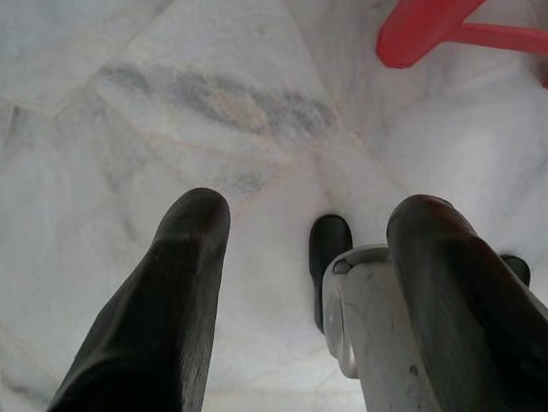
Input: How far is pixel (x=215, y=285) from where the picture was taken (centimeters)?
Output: Seen from the camera, pixel (x=215, y=285) lies at a depth of 9.2 centimeters.
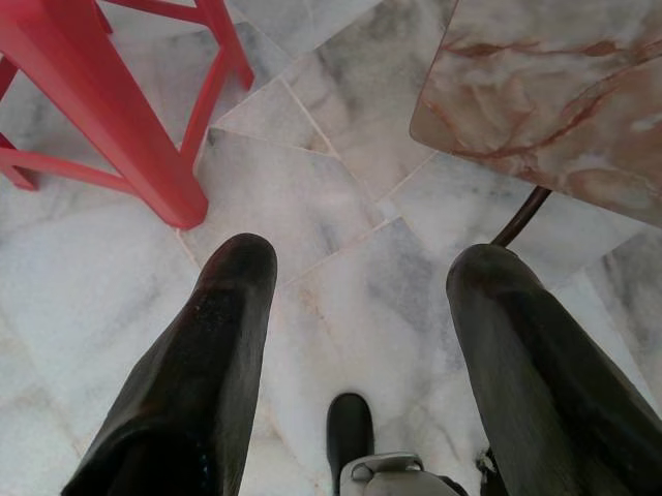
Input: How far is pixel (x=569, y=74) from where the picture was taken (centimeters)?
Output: Seen from the camera, pixel (x=569, y=74) lies at a depth of 34.9 centimeters.
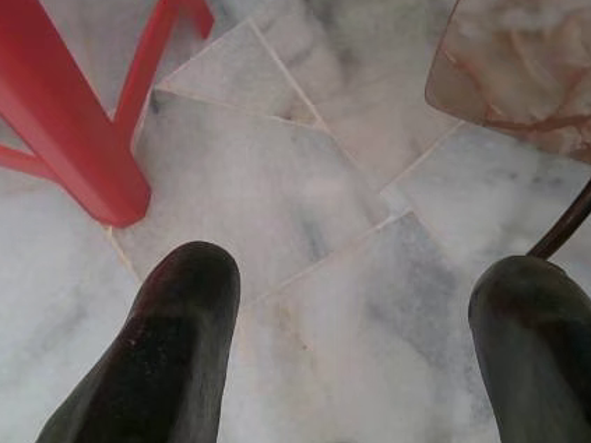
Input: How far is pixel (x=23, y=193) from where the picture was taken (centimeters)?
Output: Seen from the camera, pixel (x=23, y=193) lies at a depth of 72.6 centimeters.
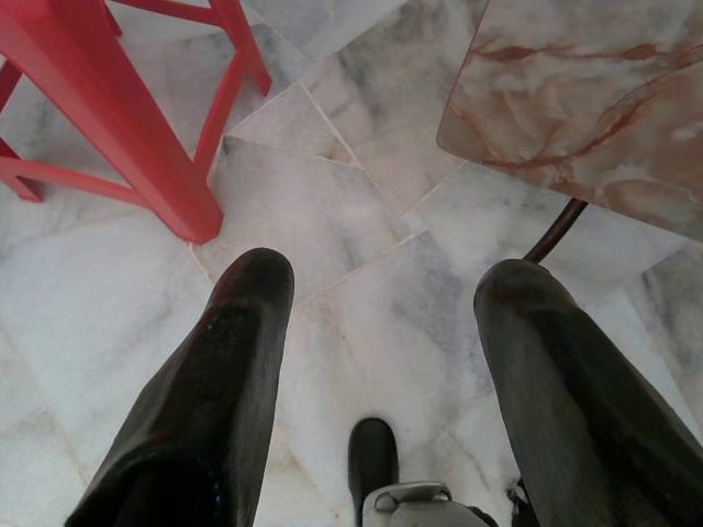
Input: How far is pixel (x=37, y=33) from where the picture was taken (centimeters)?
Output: Seen from the camera, pixel (x=37, y=33) lies at a depth of 33.5 centimeters.
